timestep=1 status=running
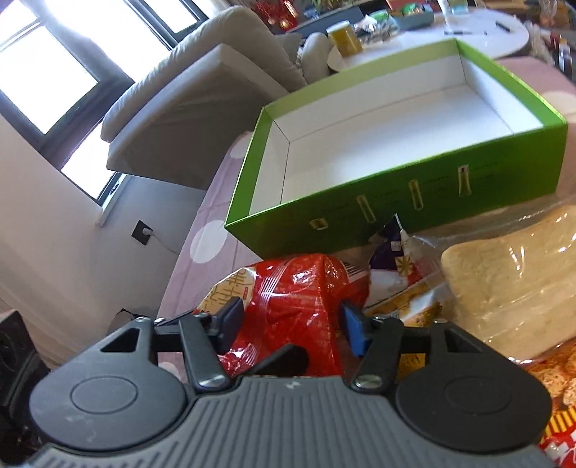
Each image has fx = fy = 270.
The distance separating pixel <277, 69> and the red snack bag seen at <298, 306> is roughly 582 millimeters.
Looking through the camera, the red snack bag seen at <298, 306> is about 126 millimeters away.
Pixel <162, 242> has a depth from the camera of 1089 millimeters.
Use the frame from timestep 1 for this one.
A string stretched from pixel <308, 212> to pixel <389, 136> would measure 156 millimeters.
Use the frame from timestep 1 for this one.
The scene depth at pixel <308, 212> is 182 millimeters.
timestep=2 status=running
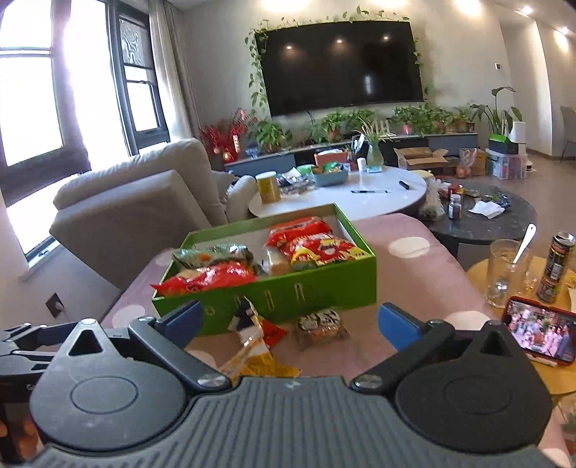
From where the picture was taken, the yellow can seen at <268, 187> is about 1037 millimeters away.
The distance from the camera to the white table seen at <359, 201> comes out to 893 millimeters.
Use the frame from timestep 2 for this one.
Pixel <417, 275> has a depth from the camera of 334 millimeters.
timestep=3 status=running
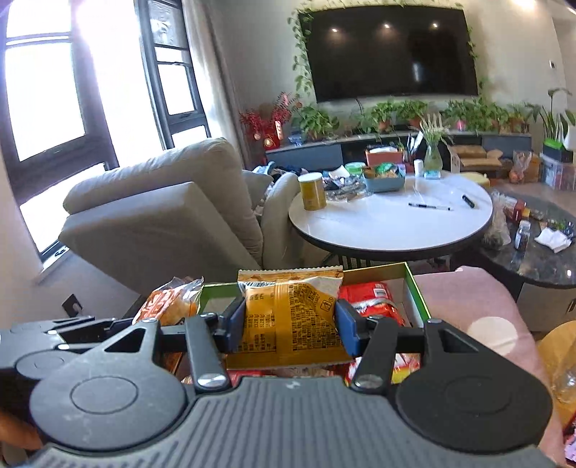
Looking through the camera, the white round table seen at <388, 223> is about 719 millimeters away.
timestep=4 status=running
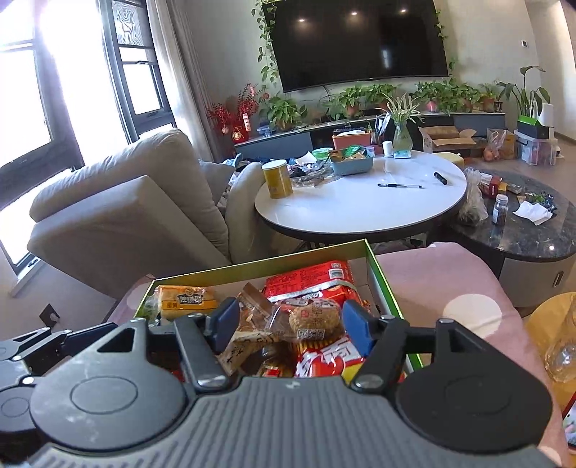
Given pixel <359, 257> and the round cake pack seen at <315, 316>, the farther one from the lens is pixel <359, 257>.
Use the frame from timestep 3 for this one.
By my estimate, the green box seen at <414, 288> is 265 millimeters from the camera.
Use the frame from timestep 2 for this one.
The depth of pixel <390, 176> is 1103 millimeters.
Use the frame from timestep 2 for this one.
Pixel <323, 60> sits 2071 millimeters from the camera.
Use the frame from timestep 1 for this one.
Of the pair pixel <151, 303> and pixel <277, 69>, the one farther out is pixel <151, 303>.
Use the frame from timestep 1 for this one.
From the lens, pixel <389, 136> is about 262 millimeters away.
